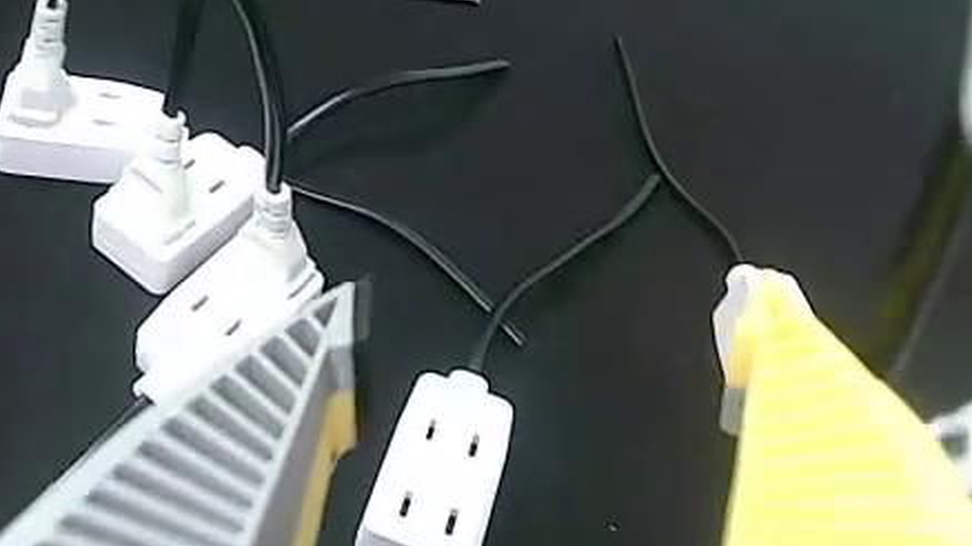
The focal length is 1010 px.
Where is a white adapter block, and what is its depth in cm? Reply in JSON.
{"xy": [440, 471], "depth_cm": 25.4}
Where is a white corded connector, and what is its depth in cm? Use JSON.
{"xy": [67, 127], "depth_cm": 30.0}
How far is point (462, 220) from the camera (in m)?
0.34
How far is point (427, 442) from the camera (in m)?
0.26
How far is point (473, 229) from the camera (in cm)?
33.7
